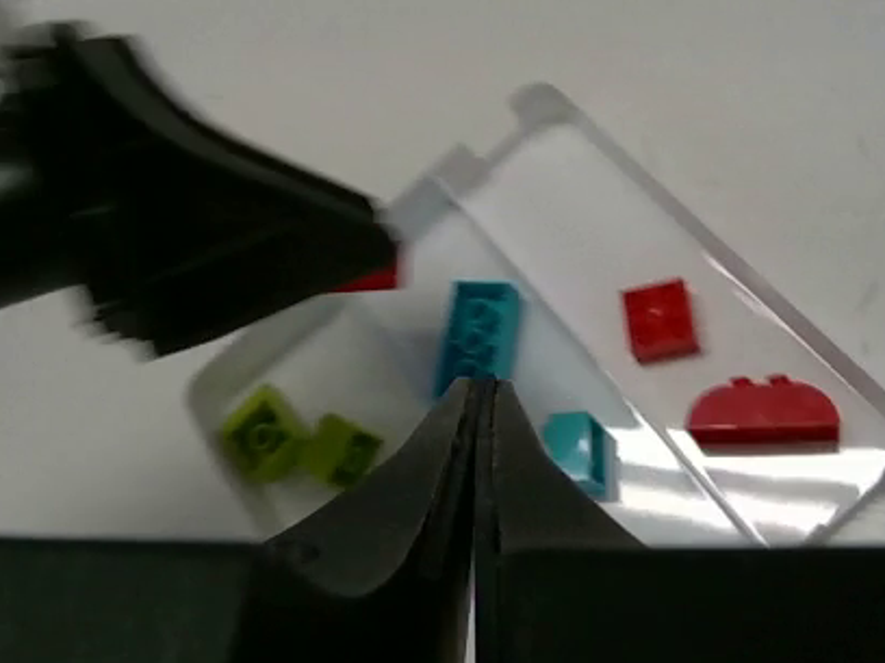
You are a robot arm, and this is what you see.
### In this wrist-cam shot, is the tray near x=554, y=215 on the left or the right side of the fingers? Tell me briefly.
Going by the photo, right.

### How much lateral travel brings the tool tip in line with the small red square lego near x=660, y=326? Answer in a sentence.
It comes to 7.1 centimeters to the right.

